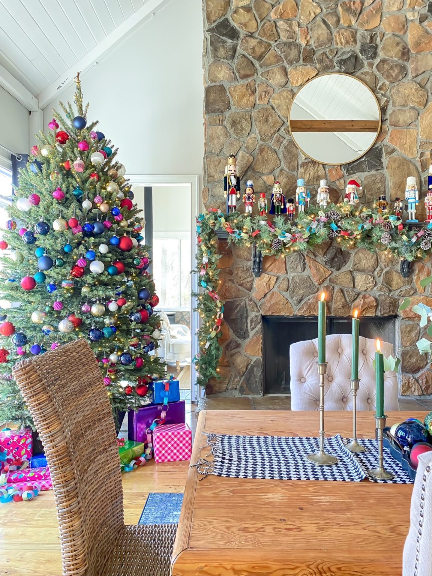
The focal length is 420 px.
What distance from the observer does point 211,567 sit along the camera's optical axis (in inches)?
27.0

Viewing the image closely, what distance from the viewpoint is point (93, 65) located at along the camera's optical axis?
3836mm

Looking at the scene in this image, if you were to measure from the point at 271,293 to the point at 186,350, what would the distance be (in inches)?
82.2

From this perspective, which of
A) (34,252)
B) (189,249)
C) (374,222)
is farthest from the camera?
(189,249)

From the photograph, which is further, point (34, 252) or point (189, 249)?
point (189, 249)

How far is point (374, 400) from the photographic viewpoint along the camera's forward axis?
168 cm

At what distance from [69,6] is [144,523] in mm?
3635

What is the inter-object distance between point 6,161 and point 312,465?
11.1ft

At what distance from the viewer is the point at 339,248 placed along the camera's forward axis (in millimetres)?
3664

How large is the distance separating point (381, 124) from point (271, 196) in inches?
46.1

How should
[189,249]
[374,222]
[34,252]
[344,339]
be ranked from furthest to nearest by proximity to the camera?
[189,249] > [374,222] > [34,252] > [344,339]

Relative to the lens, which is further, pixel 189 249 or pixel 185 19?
pixel 189 249

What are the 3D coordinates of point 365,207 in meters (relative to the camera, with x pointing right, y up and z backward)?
(1.24, 0.67, -3.45)

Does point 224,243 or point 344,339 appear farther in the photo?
point 224,243

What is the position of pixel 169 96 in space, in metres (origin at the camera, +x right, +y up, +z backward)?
(-0.43, 1.78, -3.87)

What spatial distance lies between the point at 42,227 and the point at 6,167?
1342 mm

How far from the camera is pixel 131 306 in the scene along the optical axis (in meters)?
2.60

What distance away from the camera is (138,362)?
2.71 meters

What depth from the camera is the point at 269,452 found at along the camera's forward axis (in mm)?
1129

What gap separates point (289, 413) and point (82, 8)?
353 cm

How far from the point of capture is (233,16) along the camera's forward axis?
3664 mm

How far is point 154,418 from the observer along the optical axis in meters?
2.87

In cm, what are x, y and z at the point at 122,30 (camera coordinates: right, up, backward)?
(-85, 234, -378)
